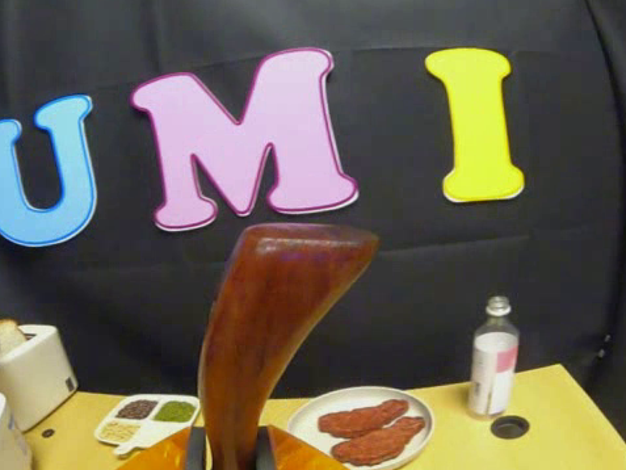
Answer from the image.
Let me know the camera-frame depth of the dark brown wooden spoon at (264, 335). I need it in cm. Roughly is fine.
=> About 10cm.
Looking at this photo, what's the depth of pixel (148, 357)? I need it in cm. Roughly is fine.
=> Close to 76cm.
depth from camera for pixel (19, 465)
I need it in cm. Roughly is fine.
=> It's 36cm away.
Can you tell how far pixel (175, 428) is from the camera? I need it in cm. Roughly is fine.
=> Maybe 55cm.
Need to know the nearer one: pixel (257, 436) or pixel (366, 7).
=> Pixel (257, 436) is in front.
